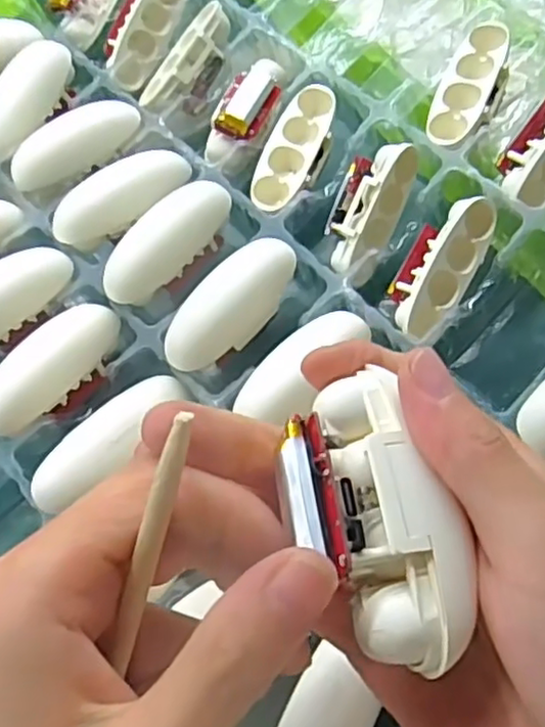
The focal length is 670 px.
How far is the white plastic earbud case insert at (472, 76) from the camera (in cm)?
29.5
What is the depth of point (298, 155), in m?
0.30
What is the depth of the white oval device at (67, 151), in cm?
32.3
